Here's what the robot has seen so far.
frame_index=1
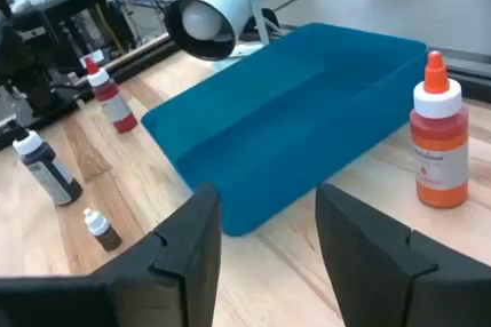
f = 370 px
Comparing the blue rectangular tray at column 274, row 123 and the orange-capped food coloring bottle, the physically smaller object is the orange-capped food coloring bottle.
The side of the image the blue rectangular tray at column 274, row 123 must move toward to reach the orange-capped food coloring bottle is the right.
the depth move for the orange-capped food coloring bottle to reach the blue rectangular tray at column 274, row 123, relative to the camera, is farther
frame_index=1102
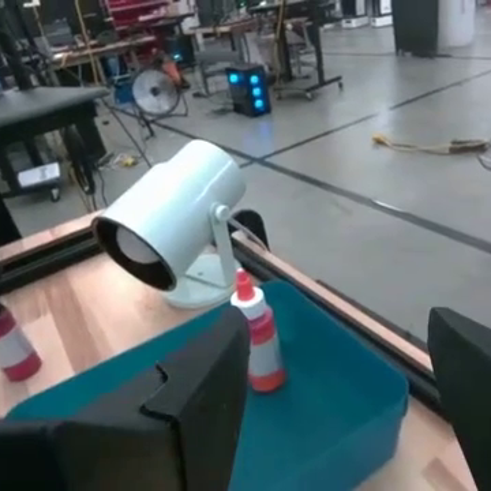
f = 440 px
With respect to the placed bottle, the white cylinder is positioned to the left in the frame.
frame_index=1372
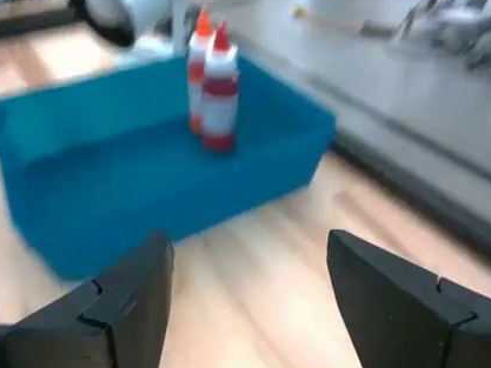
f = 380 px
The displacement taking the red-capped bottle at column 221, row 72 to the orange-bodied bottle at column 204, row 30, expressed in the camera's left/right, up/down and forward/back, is 1.6 centimeters left, 4.3 centimeters up and 1.8 centimeters forward.
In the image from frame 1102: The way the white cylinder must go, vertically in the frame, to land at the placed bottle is down.
